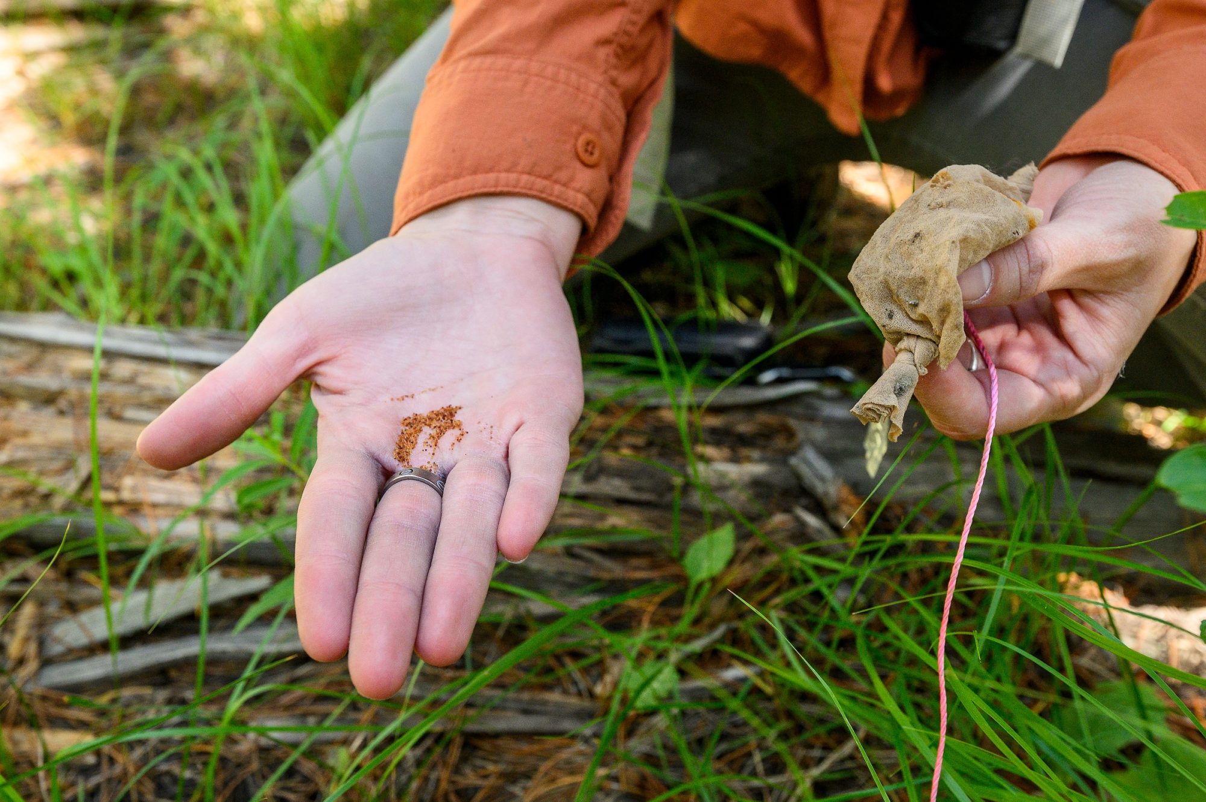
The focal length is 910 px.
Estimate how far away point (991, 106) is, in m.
0.513
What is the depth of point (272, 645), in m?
0.440
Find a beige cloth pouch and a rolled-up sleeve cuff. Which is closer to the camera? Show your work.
Beige cloth pouch: at (932, 272), depth ≈ 30.0 cm
Rolled-up sleeve cuff: at (511, 137), depth ≈ 41.4 cm
Depths: 30.0 < 41.4
Answer: beige cloth pouch
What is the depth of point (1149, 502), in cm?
50.5
